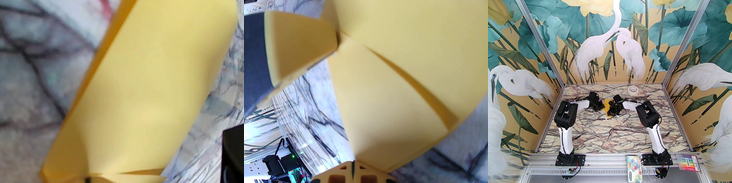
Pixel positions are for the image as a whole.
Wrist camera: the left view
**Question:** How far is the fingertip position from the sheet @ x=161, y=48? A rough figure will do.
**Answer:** about 6 centimeters

